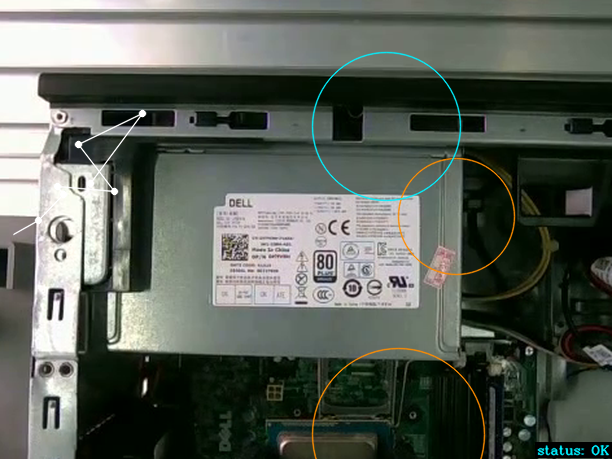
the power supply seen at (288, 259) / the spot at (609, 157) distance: 12.7 centimeters
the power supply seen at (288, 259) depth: 19.2 centimeters
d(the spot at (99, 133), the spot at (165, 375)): 16.3 centimeters
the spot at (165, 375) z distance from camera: 29.6 centimeters
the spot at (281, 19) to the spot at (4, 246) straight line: 23.6 centimeters
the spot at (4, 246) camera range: 30.8 centimeters
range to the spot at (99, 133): 18.7 centimeters
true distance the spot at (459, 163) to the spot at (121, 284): 13.2 centimeters
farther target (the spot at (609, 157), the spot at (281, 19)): The spot at (281, 19)
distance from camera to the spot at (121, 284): 18.2 centimeters
